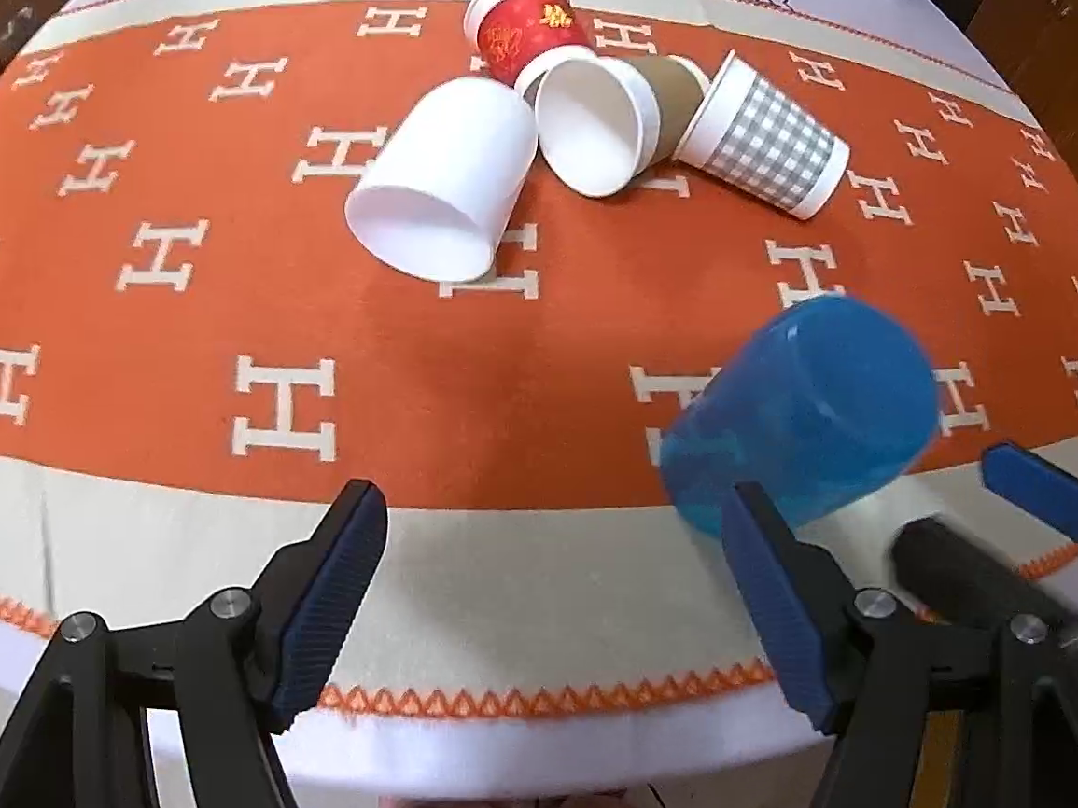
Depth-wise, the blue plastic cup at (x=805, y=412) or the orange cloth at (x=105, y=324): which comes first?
the blue plastic cup
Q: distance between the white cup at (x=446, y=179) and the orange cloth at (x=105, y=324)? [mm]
197 mm
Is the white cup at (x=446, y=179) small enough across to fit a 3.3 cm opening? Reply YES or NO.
NO
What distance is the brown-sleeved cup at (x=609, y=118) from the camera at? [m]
0.27 m
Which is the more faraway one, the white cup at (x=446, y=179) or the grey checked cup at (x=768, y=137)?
the grey checked cup
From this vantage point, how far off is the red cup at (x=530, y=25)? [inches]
12 in
